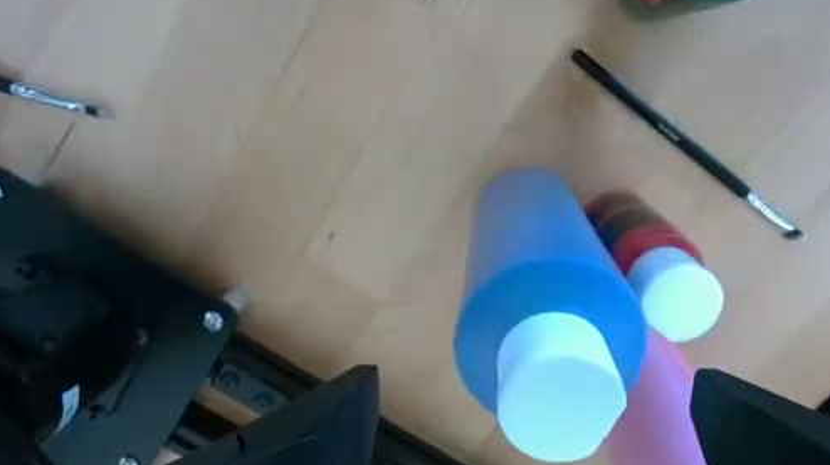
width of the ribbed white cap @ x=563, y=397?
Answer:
roughly 1.1in
